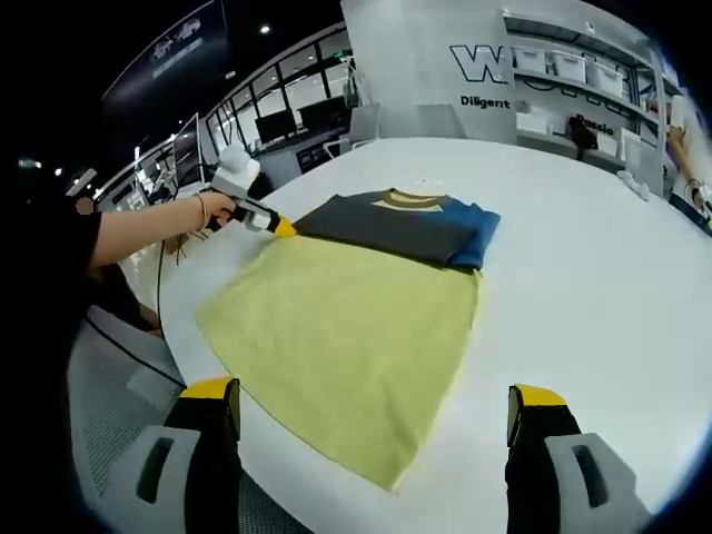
How far apart are the spot at pixel column 219, row 398 and the spot at pixel column 310, row 204 in real space, point to point (inches)? Leave out the unit.
20.1
what is distance of the spot at pixel column 310, row 204 to the camera
Report lengths in inches. Leave out the unit.
20.7
Say the depth of the spot at pixel column 372, row 223. Report lengths in inches. Leave out the unit.
15.1
